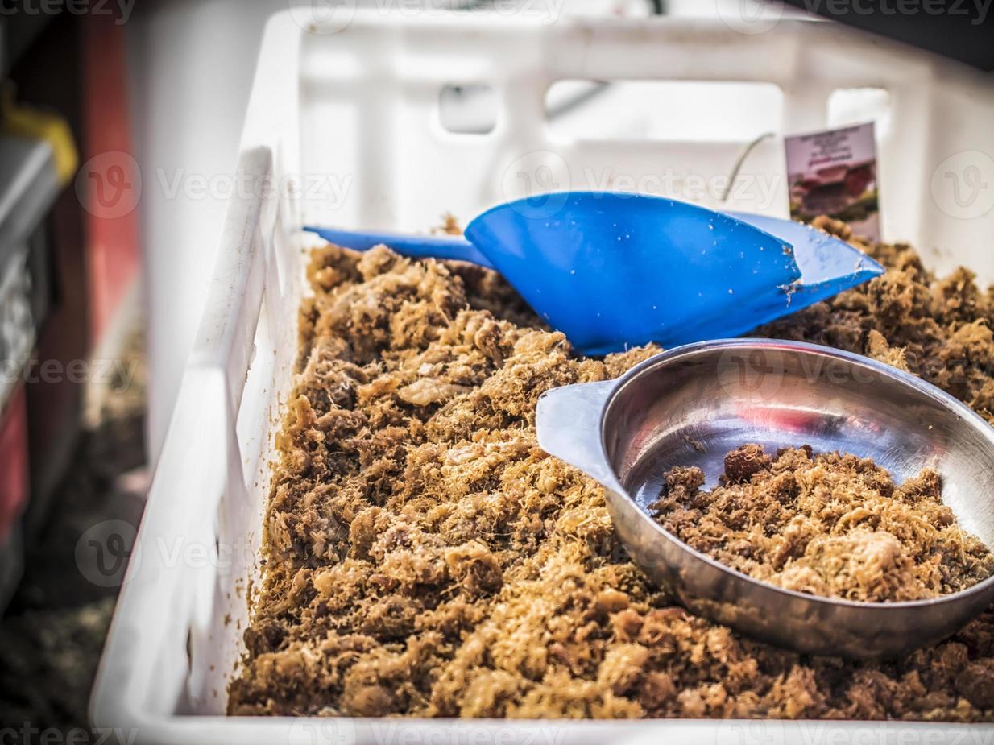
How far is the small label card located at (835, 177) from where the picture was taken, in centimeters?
approximately 77.9 cm
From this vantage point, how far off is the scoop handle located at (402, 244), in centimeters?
approximately 73.7 cm
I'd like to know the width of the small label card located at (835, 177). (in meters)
approximately 0.045 m
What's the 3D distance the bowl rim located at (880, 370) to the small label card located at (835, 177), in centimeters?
approximately 17.1 cm
